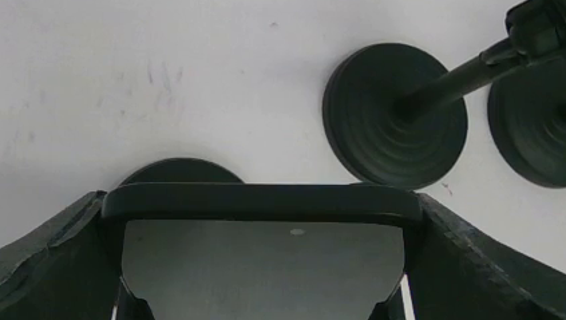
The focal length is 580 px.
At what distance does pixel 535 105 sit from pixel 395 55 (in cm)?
12.5

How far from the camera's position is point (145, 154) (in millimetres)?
394

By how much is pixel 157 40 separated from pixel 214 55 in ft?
0.14

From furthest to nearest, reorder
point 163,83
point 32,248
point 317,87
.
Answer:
1. point 317,87
2. point 163,83
3. point 32,248

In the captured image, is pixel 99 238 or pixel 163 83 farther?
pixel 163 83

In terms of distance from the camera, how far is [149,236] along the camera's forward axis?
4.88 inches

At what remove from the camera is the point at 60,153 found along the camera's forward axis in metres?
0.38

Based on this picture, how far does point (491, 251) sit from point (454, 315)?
15 mm

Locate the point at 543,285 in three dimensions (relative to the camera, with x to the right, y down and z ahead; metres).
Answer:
(0.039, 0.018, 0.087)

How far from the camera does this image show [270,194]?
0.12 metres

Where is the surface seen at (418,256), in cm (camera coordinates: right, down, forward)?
(3.1, 2.2, 13.6)

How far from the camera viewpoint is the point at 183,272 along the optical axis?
0.14m

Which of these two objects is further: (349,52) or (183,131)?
(349,52)

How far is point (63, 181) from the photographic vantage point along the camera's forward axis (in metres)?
0.38

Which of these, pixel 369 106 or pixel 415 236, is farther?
pixel 369 106

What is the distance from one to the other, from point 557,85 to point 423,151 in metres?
0.14

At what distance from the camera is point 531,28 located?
0.24 m

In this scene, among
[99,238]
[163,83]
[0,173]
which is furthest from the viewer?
[163,83]

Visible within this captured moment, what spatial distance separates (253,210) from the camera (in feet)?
0.39

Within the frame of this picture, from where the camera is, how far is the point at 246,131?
1.364ft

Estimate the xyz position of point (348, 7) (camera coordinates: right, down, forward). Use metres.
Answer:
(0.052, -0.121, 0.456)

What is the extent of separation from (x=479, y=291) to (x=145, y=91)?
34.0cm

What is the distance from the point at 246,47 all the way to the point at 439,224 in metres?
0.33
